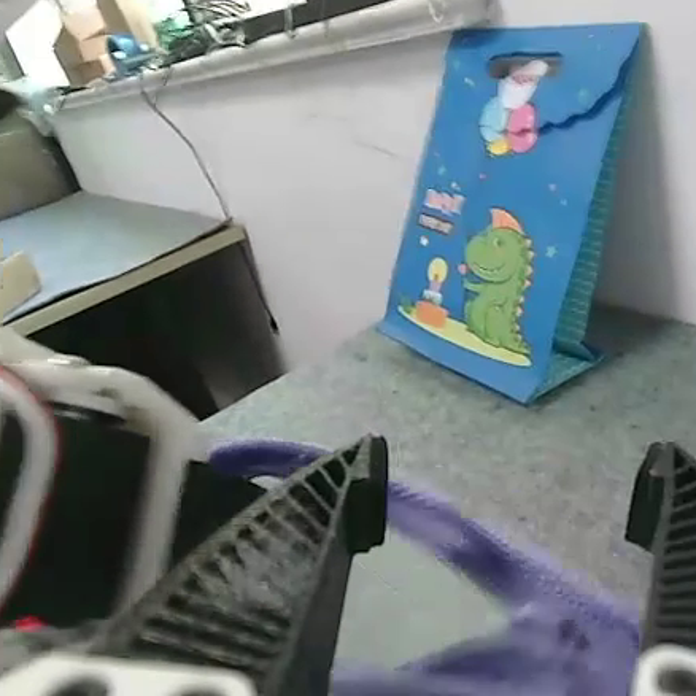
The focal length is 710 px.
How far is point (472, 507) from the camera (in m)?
0.425
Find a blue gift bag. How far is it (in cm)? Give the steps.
Pixel: (523, 205)
Edges: (484, 384), (533, 27)
Span in pixels = √((533 - 484)² + (384 - 27)²) = 360 px
True span ≈ 26.7 cm
Depth = focal length × true span / span in pixels = 710 × 26.7 / 360 = 52.7 cm
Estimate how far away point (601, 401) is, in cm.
48.6
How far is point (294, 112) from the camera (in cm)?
87.8
